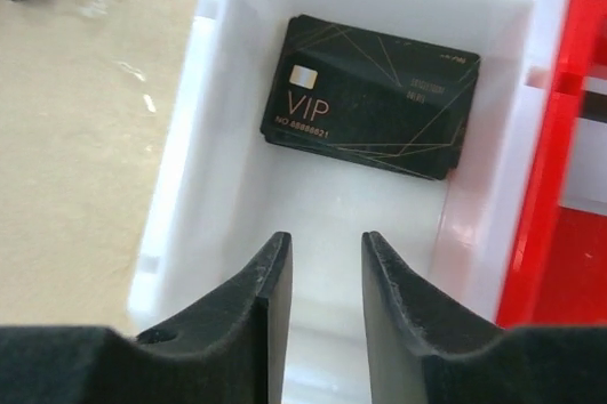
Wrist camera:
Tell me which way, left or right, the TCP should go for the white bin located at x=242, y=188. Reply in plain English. Left, as far as I can tell.
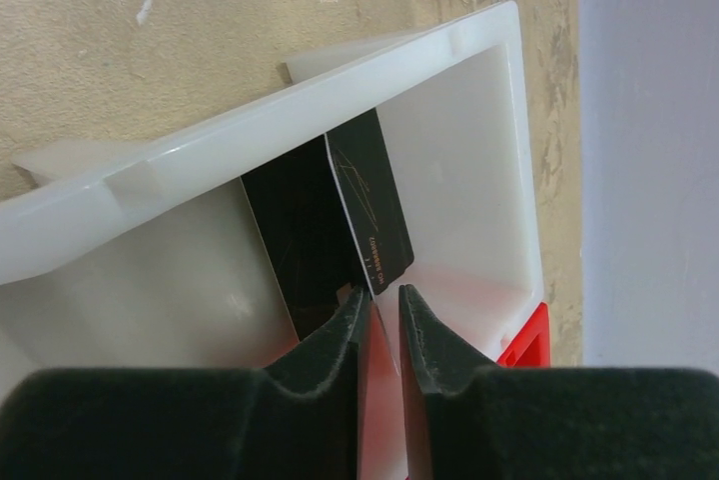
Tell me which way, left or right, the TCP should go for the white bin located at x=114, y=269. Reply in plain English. Left, as far as I can tell.
